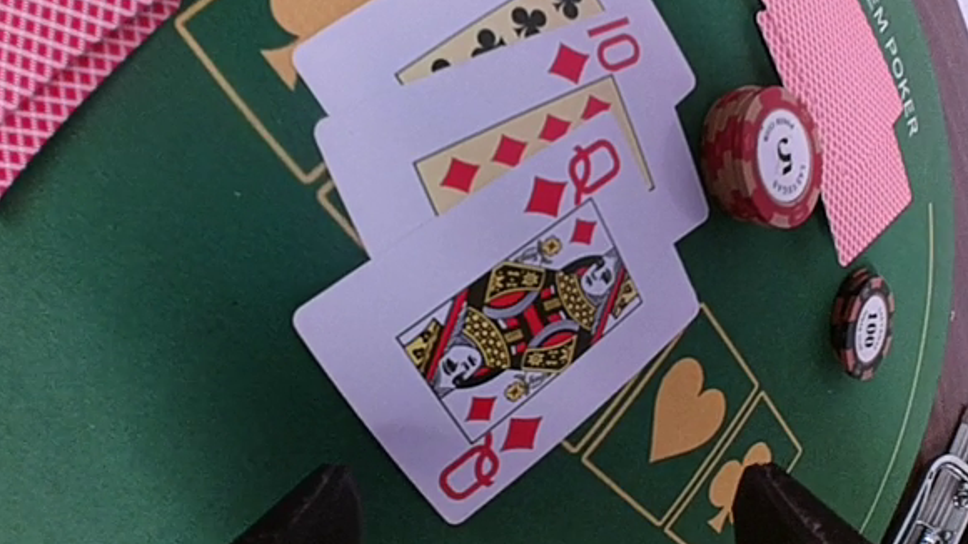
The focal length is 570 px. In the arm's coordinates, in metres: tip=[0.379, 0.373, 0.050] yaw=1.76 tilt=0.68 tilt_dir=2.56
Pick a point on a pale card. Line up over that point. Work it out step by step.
Pale card: pixel (473, 342)
Spot straight below the gripper: (479, 449)
Error right in the picture ≈ -0.001 m
Error up in the picture ≈ 0.026 m
Picture right, in the arm's axes = (cos(yaw), sin(yaw)) = (cos(1.76), sin(1.76)) = (-0.188, 0.982)
Picture up, in the arm's axes = (-sin(yaw), cos(yaw)) = (-0.982, -0.188)
Move = error right × picture right + error up × picture up = -0.001 × (-0.188, 0.982) + 0.026 × (-0.982, -0.188) = (-0.025, -0.006) m
New position = tip + move = (0.379, 0.373) + (-0.025, -0.006) = (0.354, 0.367) m
Length of the move = √((-0.025)² + (-0.006)²) = 0.026 m
Lined up before moving (within 0.02 m)? 0.026 ≥ 0.02, so no
